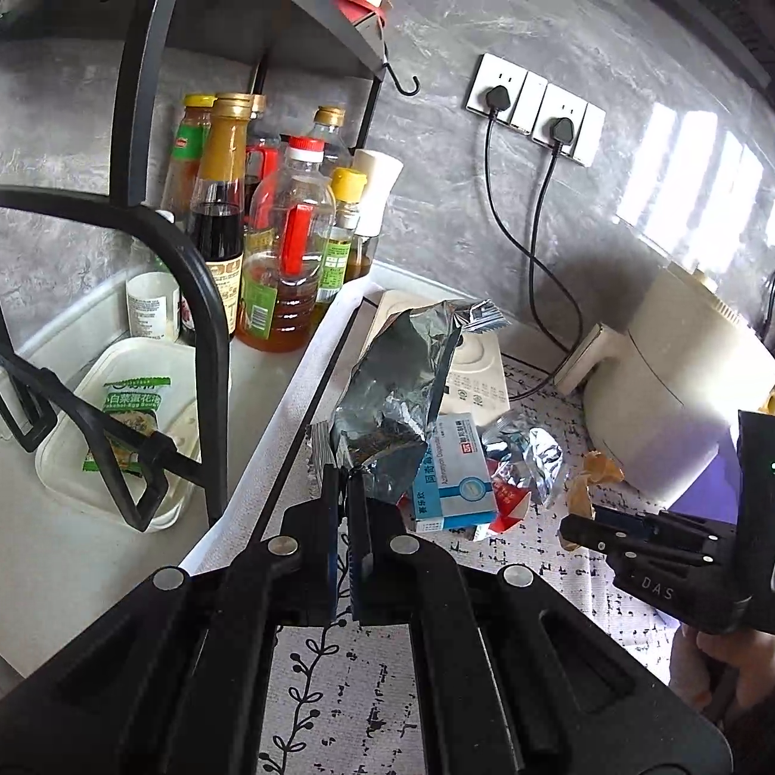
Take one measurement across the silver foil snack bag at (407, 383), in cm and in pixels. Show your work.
True size ~ 6.8 cm
Edge pixels: (357, 467), (458, 300)
Size in pixels = sqrt((458 - 357)**2 + (467 - 300)**2) = 195 px
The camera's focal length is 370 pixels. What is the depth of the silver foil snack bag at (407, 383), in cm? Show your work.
Distance = focal length * true size / size in pixels = 370 * 6.8 / 195 = 12.9 cm
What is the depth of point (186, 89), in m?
0.270
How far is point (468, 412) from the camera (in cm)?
31.8
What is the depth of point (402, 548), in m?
0.077
